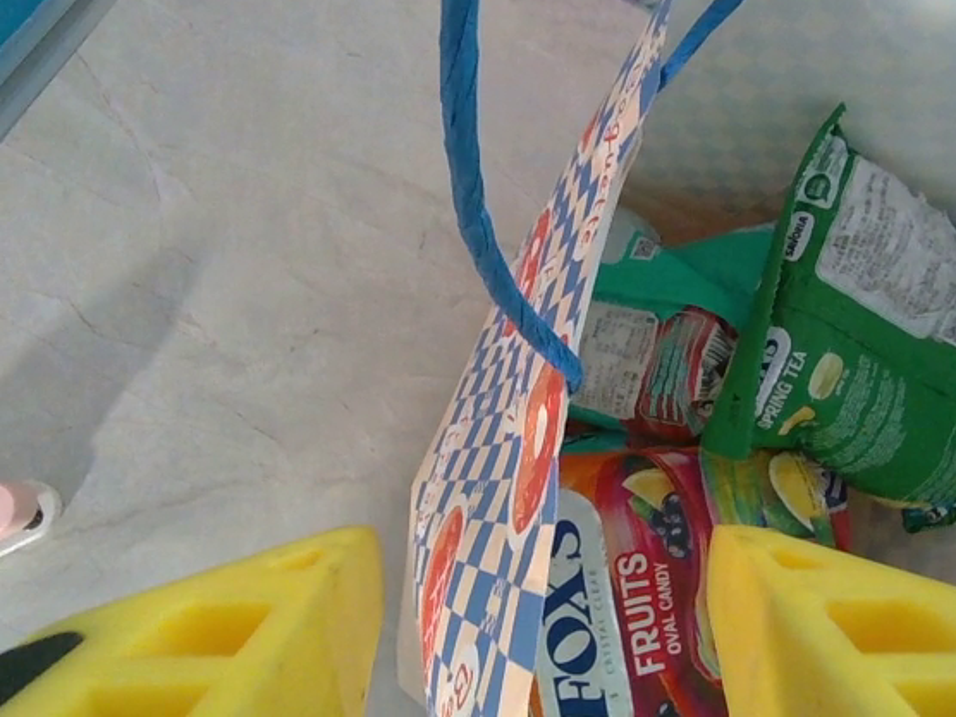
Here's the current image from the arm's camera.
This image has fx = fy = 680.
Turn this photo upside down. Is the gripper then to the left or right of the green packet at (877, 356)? right
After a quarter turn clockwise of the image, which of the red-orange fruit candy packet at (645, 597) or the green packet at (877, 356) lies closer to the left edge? the red-orange fruit candy packet
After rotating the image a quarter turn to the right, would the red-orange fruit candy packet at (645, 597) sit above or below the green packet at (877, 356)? above
